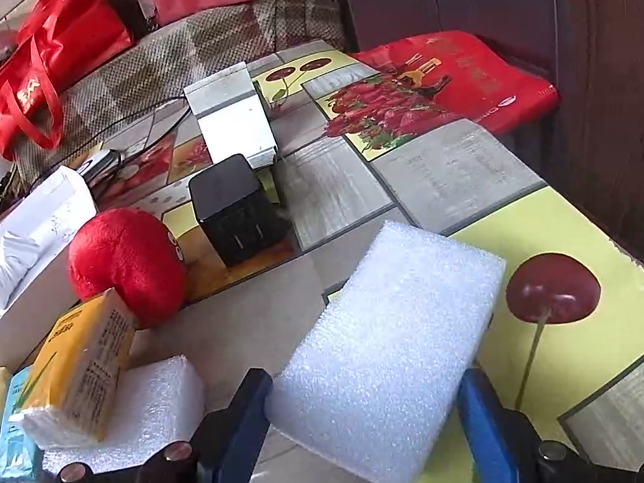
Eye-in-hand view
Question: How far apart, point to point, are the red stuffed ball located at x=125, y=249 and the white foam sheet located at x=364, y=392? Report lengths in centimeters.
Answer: 13.0 cm

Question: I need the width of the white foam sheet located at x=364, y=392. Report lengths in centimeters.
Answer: 4.9 cm

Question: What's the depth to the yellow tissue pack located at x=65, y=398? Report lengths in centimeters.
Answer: 10.8 cm

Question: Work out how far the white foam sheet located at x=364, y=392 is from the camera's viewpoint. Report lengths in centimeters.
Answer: 11.1 cm

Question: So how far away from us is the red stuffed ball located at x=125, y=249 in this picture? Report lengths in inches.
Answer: 6.1 in

